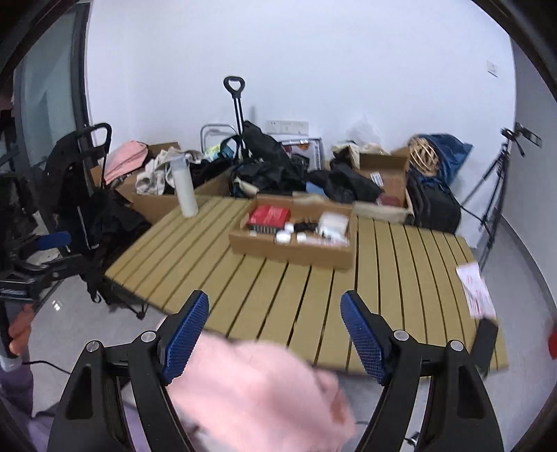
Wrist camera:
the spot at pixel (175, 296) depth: 46.1 centimeters
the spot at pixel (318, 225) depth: 62.8 centimeters
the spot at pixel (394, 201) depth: 78.9 centimeters
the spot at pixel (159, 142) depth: 142.9 centimeters
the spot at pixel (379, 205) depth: 73.6 centimeters
